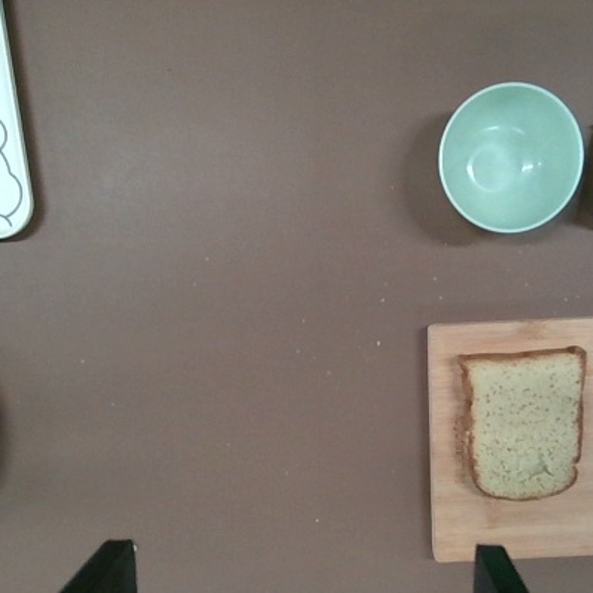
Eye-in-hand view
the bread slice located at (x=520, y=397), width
Around 0.11 m, I'd say.

